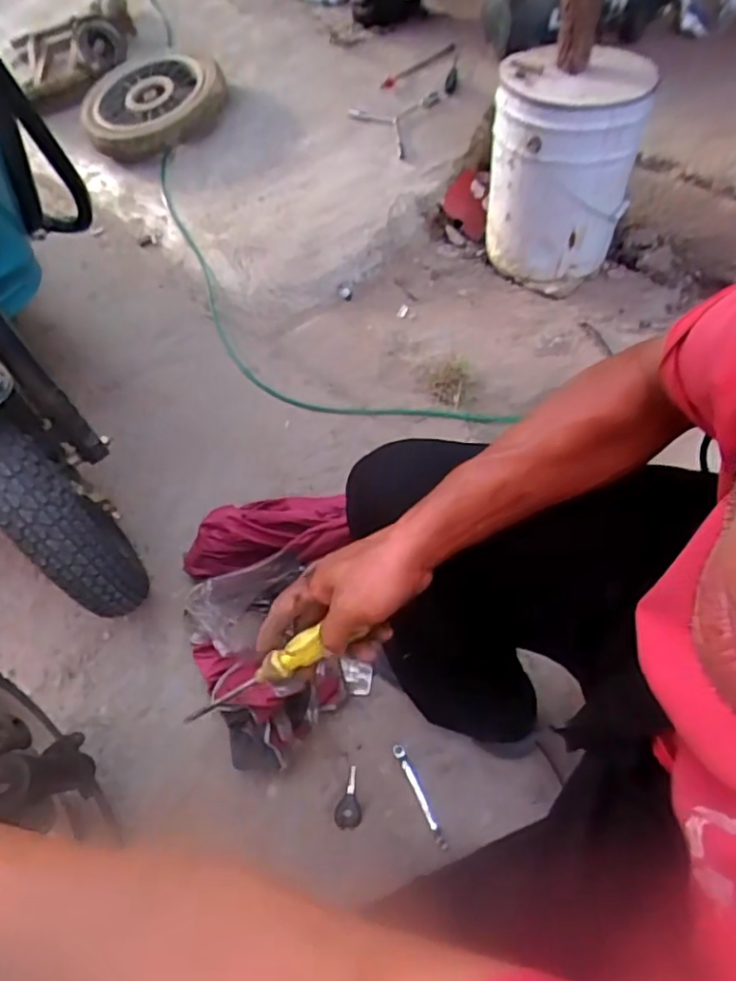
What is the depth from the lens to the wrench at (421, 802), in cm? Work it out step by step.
Edges: (396, 745), (444, 850)
True size across the view ~ 15.5 cm
Size in the image = sqrt((444 - 396)**2 + (850 - 745)**2) = 115 px
Focal length ~ 620 px
Depth = focal length * true size / size in the image = 620 * 15.5 / 115 = 83.6 cm
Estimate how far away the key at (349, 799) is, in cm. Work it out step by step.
Edges: (351, 765), (351, 829)
True size across the view ~ 8.8 cm
Size in the image = 829 - 765 = 64 px
Depth = focal length * true size / size in the image = 620 * 8.8 / 64 = 85.2 cm
